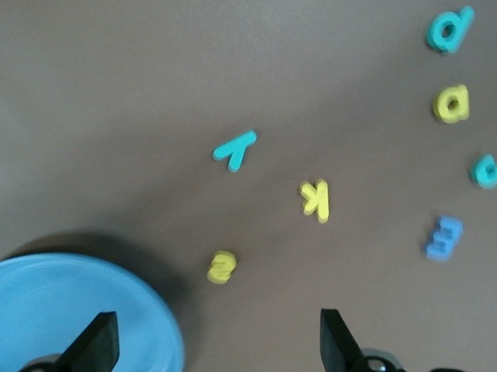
| tool tip to the blue plate at (62,315) | 20.2 cm |
